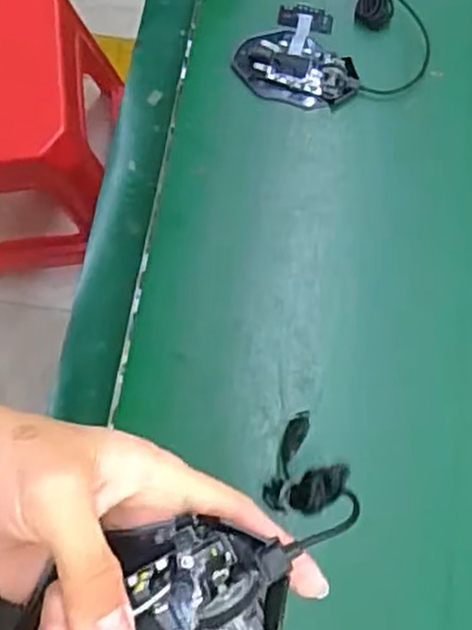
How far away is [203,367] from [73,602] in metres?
0.330

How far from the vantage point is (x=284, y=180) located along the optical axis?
0.617 m

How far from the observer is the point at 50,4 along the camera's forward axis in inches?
37.09

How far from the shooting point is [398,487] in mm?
575

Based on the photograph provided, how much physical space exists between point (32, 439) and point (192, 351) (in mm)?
314

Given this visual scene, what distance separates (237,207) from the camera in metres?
0.616

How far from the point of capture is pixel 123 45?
142.2 centimetres

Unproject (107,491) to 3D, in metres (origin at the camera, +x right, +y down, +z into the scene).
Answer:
(-0.048, 0.065, 0.293)

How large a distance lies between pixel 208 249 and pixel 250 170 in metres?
0.083

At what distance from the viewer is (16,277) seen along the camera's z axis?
1.261m

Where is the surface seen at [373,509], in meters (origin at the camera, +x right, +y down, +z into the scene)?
(0.109, 0.146, 0.574)

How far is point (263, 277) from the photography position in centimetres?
60.5

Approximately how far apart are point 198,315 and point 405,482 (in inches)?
8.37

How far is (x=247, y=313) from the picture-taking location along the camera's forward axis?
603mm

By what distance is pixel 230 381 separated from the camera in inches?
23.45

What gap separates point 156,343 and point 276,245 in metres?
0.130

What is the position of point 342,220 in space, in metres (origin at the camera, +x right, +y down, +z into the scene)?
(0.094, -0.084, 0.604)
